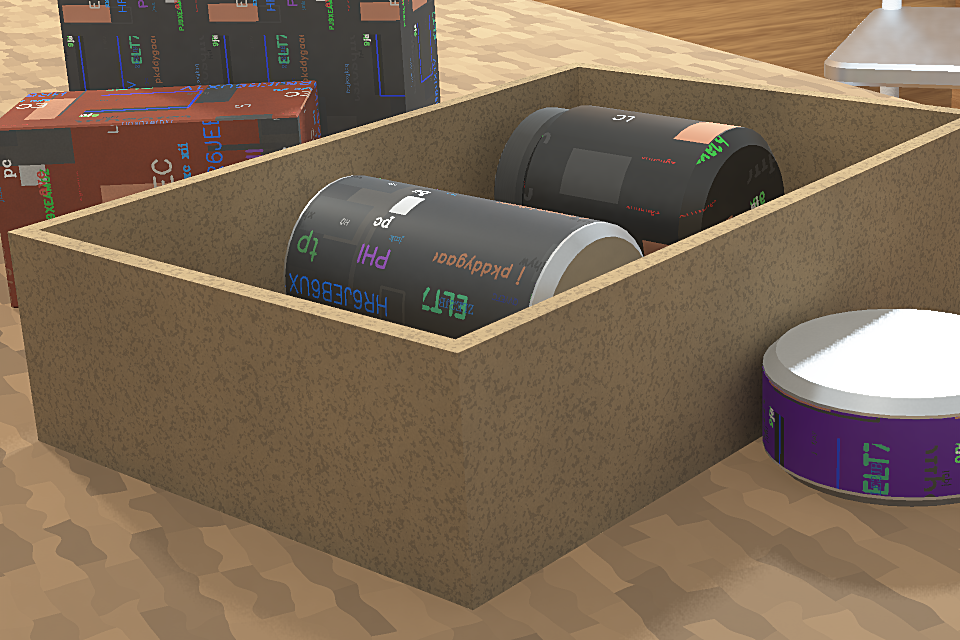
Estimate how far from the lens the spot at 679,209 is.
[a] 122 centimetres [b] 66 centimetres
b
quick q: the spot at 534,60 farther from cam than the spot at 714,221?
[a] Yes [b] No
a
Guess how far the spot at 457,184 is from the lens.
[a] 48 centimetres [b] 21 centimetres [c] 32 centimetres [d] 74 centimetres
d
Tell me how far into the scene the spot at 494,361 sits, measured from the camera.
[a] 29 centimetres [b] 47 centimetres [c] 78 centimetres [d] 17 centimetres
b
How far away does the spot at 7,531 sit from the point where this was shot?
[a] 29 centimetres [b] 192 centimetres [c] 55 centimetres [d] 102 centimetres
c
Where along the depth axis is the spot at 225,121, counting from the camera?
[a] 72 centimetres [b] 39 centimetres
a
